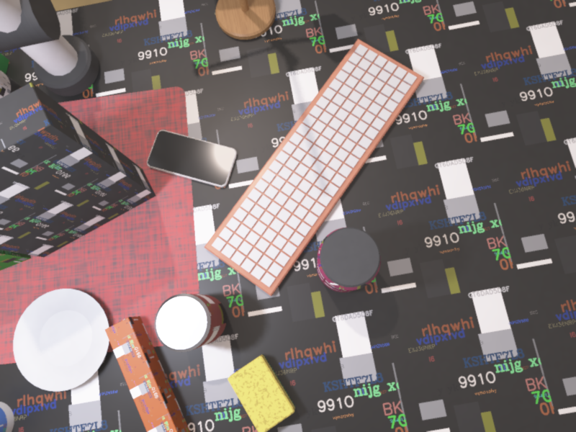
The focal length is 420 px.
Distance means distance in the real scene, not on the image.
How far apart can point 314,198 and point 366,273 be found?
0.187 meters

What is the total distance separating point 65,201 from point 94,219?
0.100m

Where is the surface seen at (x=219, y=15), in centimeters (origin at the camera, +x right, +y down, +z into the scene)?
(-11.9, -35.1, 74.0)

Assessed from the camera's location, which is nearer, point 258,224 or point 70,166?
point 70,166

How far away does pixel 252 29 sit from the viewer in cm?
73.1

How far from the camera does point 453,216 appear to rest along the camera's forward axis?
0.660 m

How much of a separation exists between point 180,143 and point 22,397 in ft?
1.510

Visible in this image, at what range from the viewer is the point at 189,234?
2.228 ft

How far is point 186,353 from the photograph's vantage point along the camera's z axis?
2.107 ft

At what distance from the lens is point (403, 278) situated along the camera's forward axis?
645 mm

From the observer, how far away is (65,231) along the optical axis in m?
0.640

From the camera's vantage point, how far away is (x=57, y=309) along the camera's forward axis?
0.661 m

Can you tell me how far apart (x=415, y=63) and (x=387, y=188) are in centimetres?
22.6

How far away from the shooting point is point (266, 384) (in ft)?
1.967

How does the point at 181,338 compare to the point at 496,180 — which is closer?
the point at 181,338

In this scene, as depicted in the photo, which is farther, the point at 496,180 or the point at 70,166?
the point at 496,180

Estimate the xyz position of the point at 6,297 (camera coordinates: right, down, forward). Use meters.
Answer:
(-0.450, 0.131, 0.676)
